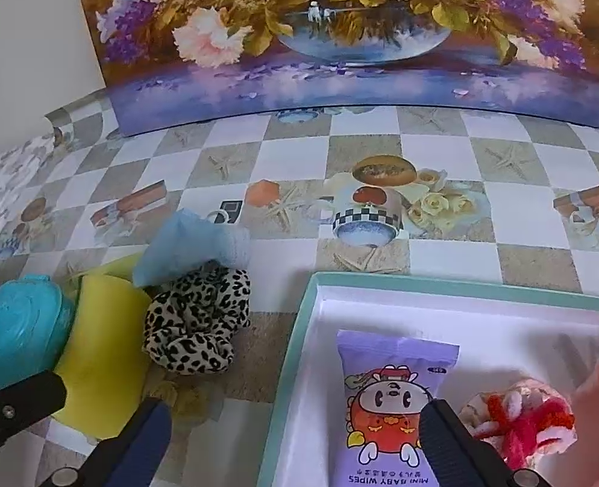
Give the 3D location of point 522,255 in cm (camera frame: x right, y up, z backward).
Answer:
(16.1, -0.3, -23.4)

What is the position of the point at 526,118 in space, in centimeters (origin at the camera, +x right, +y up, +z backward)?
(23.7, 14.1, -32.4)

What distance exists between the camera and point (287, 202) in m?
0.301

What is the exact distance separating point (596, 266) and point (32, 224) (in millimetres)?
585

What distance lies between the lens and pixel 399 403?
0.507 feet

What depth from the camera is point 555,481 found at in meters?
0.139

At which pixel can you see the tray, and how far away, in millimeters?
(279, 418), 176 millimeters

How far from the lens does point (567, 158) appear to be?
0.281 metres

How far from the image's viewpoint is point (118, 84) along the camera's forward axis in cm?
38.8

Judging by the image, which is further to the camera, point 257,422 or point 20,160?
point 20,160

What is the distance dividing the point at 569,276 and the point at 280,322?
213mm

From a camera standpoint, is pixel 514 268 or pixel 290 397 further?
pixel 514 268

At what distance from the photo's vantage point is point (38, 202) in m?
0.404

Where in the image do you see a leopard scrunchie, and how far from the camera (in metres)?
(195, 322), 0.213 metres

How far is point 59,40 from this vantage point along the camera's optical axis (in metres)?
0.426

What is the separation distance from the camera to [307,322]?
0.695 ft

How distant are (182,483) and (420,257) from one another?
0.216 meters

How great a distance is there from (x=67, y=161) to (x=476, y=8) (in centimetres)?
53.7

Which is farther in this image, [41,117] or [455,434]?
[41,117]
